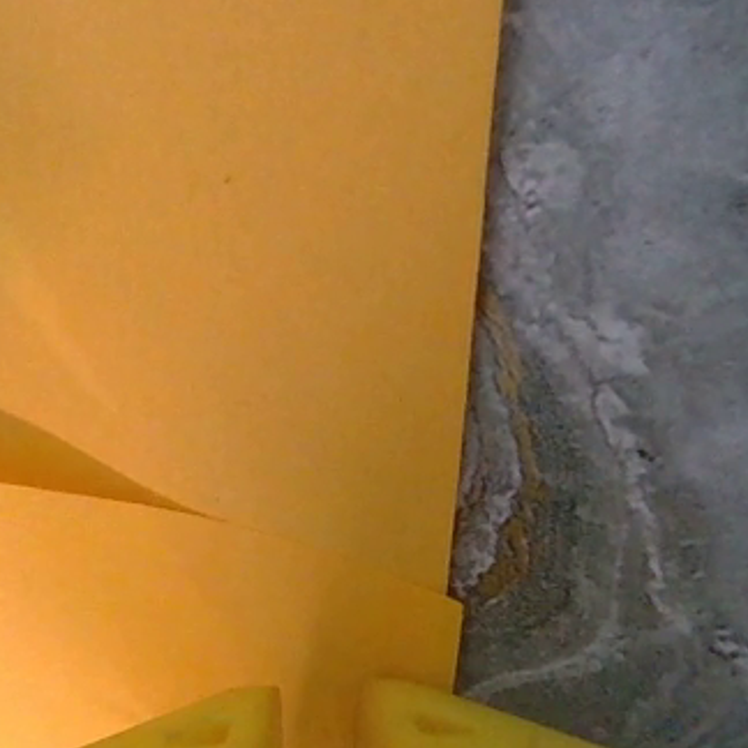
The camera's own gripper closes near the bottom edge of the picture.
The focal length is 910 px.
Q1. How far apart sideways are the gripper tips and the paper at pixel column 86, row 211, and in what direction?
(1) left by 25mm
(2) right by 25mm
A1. 1

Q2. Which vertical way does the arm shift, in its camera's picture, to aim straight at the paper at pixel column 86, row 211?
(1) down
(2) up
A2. 2

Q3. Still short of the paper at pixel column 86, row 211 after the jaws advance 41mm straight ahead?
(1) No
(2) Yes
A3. 1

